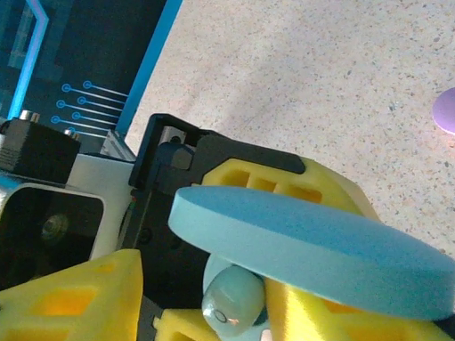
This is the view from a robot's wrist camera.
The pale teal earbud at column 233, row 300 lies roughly 1.2 centimetres from the fingertips.
